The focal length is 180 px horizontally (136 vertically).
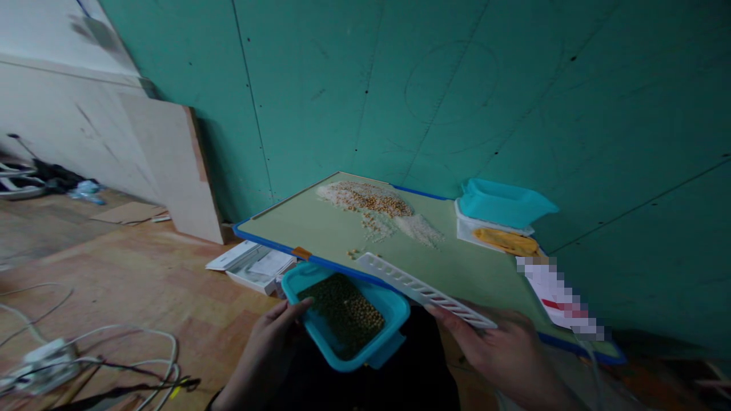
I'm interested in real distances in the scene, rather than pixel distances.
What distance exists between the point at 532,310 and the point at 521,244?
21.1 centimetres

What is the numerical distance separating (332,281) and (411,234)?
22.5 cm

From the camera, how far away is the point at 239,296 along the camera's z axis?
0.919 metres

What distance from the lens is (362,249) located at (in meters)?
0.346

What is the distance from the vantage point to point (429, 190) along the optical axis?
0.618 metres

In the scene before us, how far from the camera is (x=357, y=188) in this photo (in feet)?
1.803

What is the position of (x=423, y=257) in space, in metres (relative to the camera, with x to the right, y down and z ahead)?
(0.112, 0.140, 0.352)

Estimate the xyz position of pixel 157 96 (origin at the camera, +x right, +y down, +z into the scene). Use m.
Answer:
(-0.824, -0.562, 0.699)

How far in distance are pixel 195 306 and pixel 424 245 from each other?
3.798ft

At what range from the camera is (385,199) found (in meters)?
0.508

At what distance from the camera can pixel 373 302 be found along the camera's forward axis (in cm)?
35.8

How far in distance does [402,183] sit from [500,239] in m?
0.352

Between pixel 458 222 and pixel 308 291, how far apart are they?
16.58 inches

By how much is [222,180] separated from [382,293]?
115.2 centimetres

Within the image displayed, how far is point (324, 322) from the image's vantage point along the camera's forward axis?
1.039ft

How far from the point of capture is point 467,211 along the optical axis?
1.696 ft

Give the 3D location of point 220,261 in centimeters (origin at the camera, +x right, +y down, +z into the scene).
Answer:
(-80.8, 42.1, 98.1)

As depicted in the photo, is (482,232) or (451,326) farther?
(482,232)

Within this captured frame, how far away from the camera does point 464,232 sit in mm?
447
